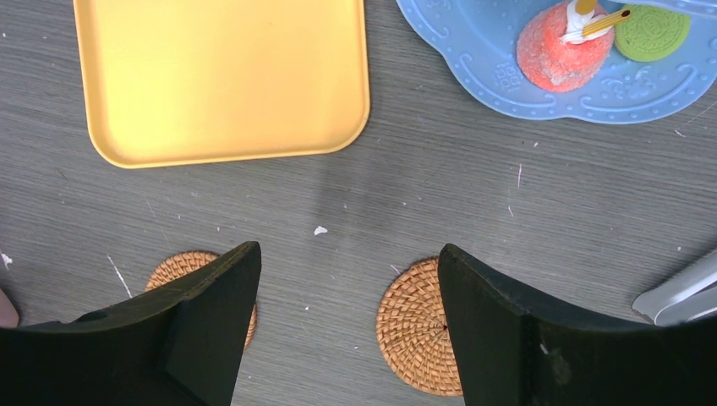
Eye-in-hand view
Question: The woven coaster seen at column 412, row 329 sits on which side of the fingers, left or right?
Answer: right

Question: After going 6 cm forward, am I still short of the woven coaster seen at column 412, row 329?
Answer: no

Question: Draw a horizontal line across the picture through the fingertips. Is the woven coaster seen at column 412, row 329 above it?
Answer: no

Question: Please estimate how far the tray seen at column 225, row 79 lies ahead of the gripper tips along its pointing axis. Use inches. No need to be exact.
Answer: 7 in

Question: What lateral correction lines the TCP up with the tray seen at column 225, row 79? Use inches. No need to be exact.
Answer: left 4 in

